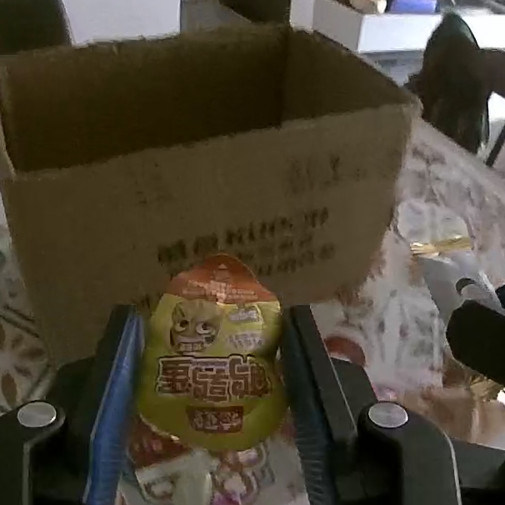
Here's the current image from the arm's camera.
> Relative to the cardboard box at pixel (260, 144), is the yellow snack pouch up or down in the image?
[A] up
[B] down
[B]
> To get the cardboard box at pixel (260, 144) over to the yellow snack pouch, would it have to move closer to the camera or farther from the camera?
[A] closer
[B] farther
[A]
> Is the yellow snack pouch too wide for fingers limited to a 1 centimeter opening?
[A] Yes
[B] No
[A]
